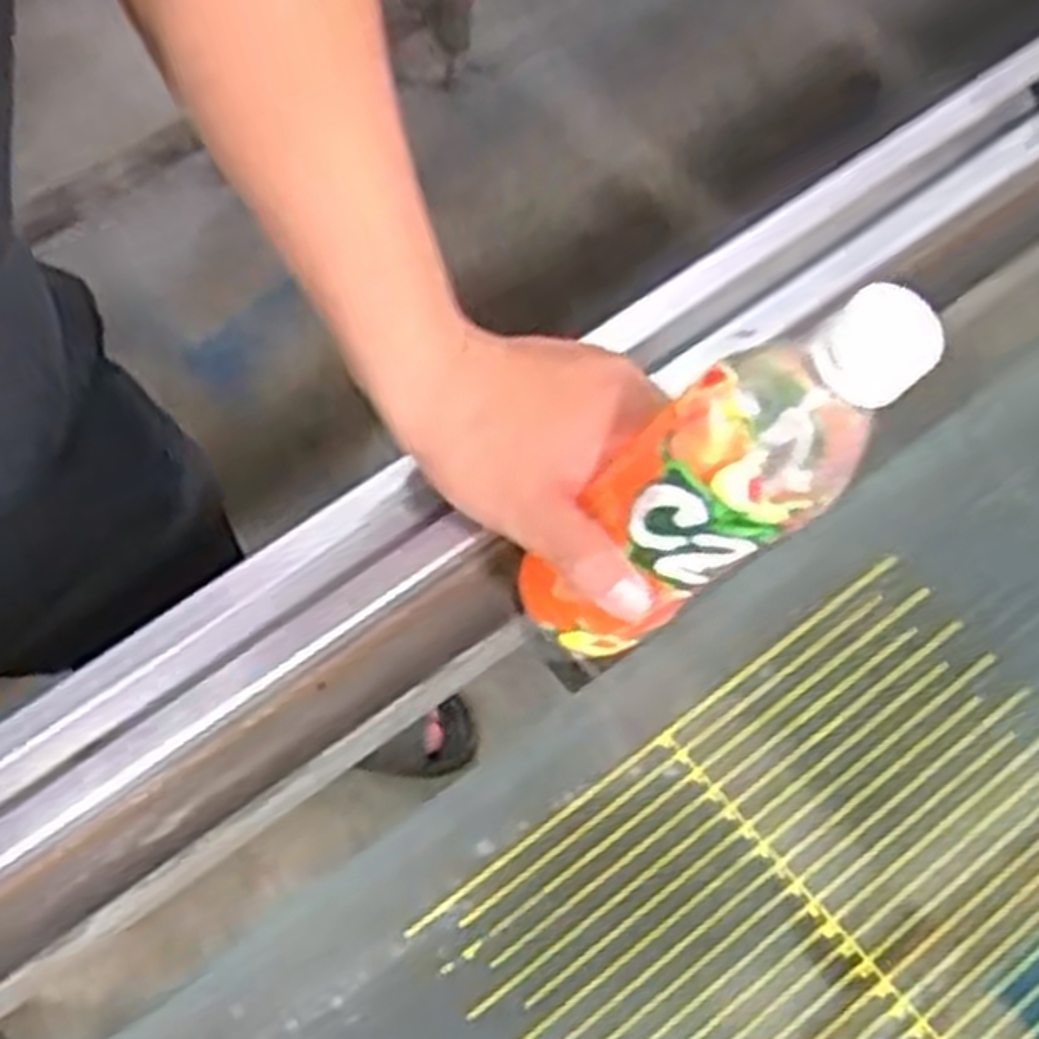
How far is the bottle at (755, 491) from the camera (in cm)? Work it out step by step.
Opposite edges: (522, 611), (940, 319)
Physical span ≈ 18.1 cm
Span in pixels = √((940 - 522)² + (611 - 319)²) = 510 px
Focal length ≈ 1320 px
Depth = focal length × physical span / span in pixels = 1320 × 18.1 / 510 = 46.8 cm
